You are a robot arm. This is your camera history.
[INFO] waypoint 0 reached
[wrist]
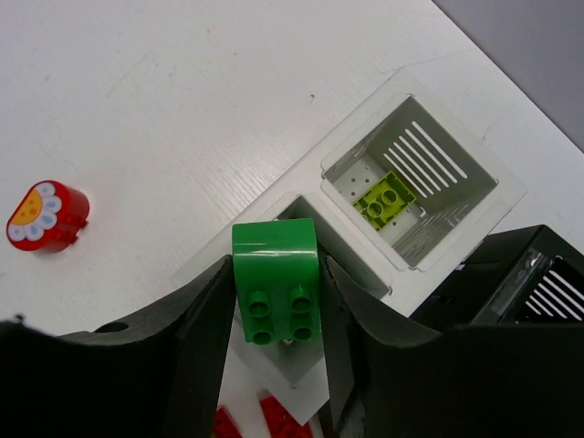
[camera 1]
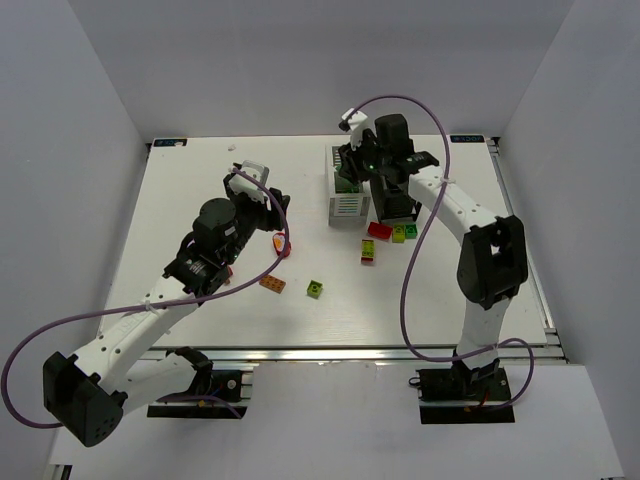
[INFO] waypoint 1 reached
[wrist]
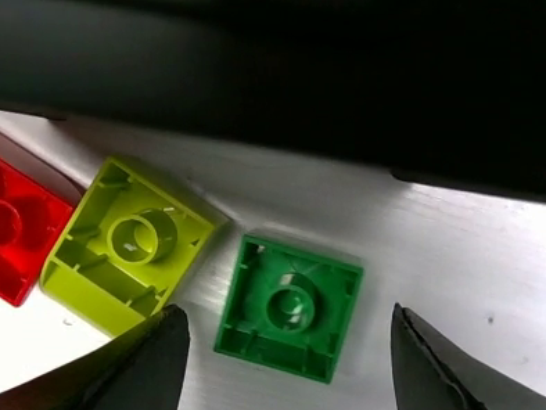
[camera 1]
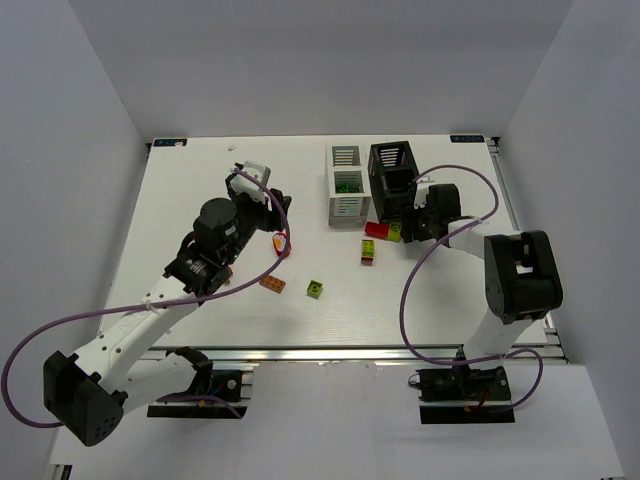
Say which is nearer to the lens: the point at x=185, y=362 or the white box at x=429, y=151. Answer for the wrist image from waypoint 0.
point at x=185, y=362

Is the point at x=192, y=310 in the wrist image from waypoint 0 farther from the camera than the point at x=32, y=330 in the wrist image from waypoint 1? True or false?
false

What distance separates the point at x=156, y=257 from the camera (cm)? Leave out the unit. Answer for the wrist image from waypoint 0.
32.5

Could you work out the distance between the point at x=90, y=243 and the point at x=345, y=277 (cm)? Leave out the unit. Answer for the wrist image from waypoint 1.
6.8

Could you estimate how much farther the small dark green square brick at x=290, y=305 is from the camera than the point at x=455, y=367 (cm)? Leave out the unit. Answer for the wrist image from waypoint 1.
4.5

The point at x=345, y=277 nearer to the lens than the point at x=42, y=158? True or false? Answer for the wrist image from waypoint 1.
true

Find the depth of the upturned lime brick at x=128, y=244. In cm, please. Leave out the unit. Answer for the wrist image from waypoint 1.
14.6

